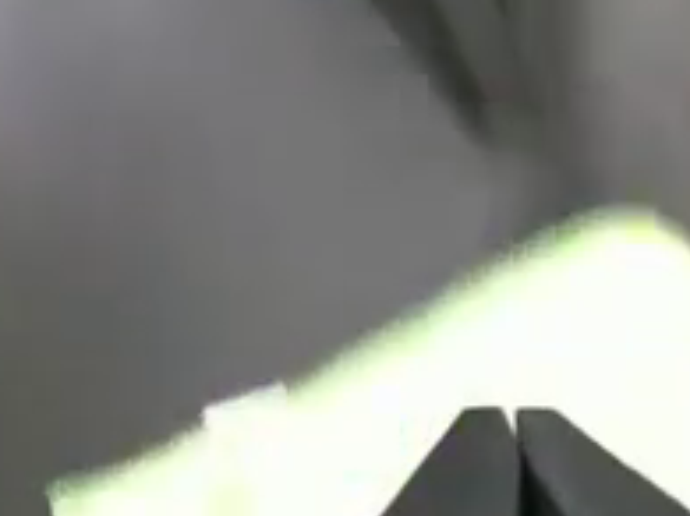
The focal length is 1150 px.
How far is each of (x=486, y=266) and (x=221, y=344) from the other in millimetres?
77

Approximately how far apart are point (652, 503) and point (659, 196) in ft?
0.827

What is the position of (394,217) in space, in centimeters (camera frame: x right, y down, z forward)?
(1.5, -1.2, 34.0)

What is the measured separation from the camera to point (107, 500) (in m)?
0.293

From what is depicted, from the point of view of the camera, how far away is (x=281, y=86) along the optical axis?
0.395 metres

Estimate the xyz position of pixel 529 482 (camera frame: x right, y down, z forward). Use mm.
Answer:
(15, 18, 89)

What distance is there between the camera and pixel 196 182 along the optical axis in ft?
1.216

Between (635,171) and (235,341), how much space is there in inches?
4.93

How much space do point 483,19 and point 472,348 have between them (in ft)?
0.453

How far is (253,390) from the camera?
30.9cm

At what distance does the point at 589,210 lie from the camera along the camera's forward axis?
325mm

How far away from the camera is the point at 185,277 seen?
1.126 feet

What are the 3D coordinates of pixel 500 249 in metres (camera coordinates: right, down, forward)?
(0.044, -0.002, 0.321)

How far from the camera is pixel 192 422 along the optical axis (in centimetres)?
30.6

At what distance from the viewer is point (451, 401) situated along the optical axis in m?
0.285

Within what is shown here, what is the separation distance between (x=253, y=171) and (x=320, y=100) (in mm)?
36

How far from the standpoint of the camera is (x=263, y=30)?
418mm

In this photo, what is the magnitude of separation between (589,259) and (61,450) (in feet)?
0.494
